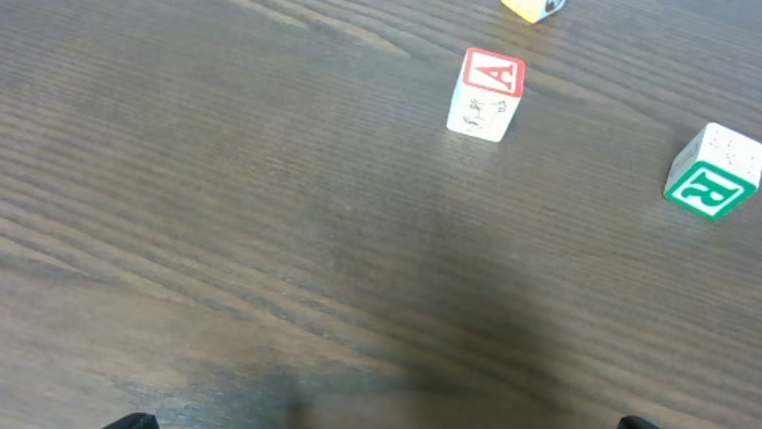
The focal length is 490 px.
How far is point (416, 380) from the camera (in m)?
0.19
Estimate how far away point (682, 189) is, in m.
0.24
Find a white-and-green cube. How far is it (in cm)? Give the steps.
Position in the image: (717, 165)
Edge pixels: (698, 212), (735, 132)
Apparent span = √((735 - 698)² + (212 - 132)²) = 88 px
Actual span ≈ 4.1 cm
Distance from the camera = focal length × actual span / apparent span = 490 × 4.1 / 88 = 22.8 cm
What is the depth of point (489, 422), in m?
0.18
